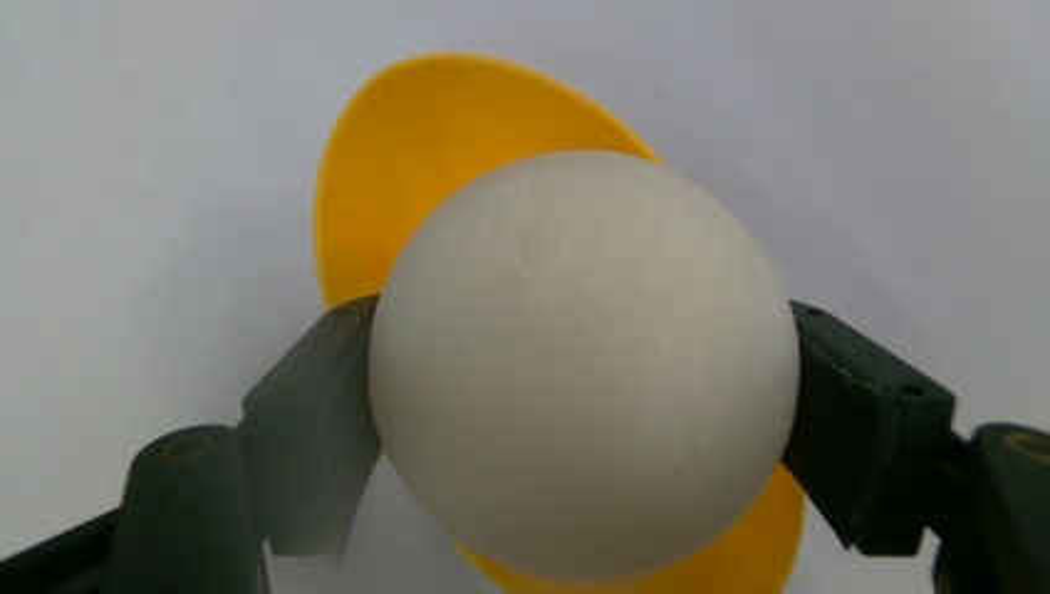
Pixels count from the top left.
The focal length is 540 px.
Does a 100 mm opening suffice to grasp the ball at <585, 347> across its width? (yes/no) yes
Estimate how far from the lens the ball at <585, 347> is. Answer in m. 0.067 m
